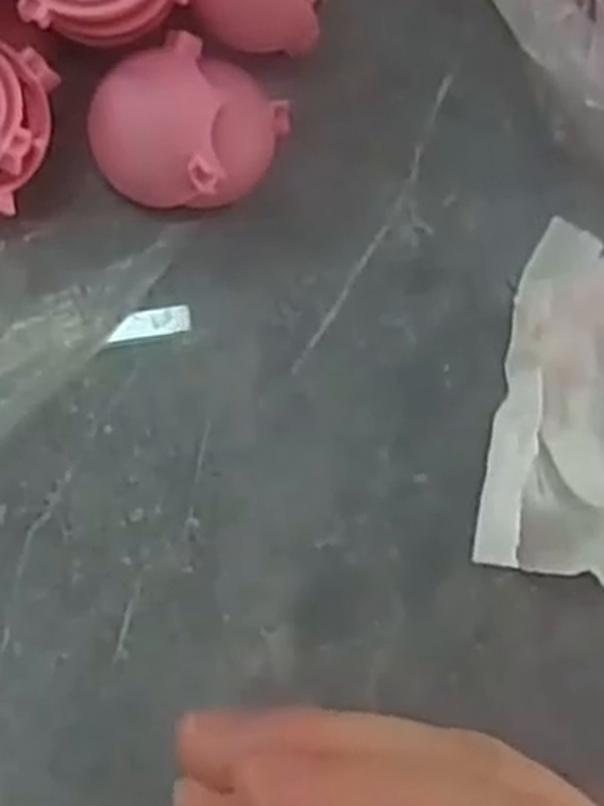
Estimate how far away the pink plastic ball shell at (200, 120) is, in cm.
20.7
